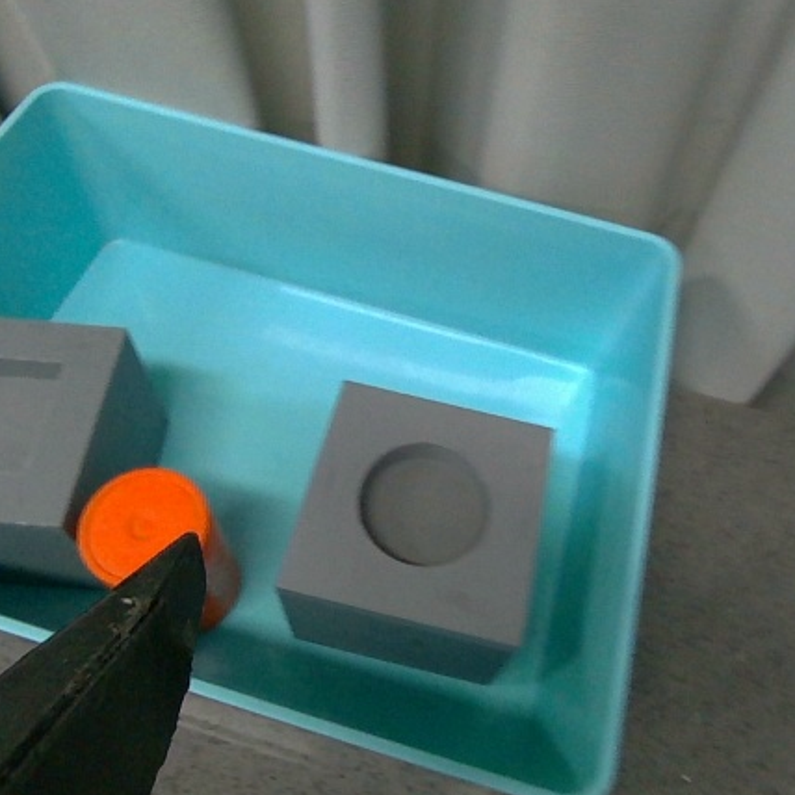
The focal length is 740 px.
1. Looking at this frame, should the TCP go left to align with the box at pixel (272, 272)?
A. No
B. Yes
B
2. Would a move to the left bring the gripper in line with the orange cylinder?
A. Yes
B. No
A
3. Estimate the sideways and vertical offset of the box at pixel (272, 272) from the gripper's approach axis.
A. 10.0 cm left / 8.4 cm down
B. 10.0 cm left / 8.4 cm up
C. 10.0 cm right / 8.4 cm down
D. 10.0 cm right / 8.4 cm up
A
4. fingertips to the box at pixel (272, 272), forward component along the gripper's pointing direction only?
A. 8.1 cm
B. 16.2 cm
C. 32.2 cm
C
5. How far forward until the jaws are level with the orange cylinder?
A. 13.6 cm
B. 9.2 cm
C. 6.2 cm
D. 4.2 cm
A
